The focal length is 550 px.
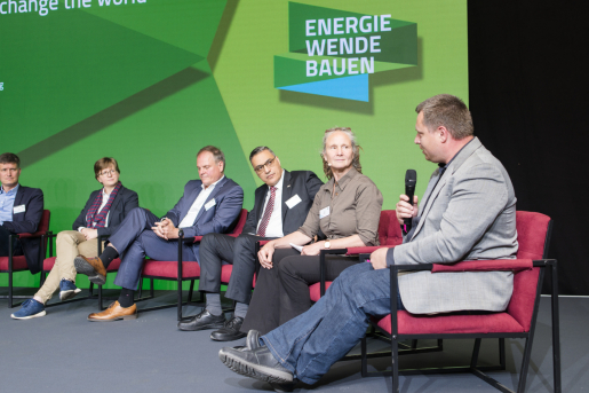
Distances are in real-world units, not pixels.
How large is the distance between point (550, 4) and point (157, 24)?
3292 mm

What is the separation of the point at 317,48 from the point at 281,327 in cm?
297

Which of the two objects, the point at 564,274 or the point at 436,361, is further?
the point at 564,274

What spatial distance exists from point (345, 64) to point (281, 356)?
2988 millimetres

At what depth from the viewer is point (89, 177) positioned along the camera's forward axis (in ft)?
16.4

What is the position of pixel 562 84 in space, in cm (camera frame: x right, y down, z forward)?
(209, -88, 429)

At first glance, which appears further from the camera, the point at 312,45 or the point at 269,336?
the point at 312,45

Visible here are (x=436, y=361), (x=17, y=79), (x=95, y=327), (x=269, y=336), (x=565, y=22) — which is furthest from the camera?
(x=17, y=79)

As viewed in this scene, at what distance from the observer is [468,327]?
6.37 feet

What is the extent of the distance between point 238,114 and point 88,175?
4.99 ft

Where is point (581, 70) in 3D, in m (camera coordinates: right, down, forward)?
(2.22, -0.98, 4.26)

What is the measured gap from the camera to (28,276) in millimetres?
5139

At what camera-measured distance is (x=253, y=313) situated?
9.21 feet

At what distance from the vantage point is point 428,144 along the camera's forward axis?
2105 mm

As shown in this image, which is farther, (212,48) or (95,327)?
(212,48)

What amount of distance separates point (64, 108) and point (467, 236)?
426 cm

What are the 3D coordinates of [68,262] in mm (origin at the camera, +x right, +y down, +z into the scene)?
(-1611, 471, 3900)

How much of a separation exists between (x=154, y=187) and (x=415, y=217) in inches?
122

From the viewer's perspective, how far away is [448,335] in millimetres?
1944

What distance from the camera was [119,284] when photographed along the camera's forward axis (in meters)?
3.63

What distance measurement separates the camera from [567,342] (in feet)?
9.70

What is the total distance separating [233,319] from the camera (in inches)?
125

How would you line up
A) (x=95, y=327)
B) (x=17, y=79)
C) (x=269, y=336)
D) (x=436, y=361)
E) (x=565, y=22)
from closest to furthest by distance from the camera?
(x=269, y=336)
(x=436, y=361)
(x=95, y=327)
(x=565, y=22)
(x=17, y=79)
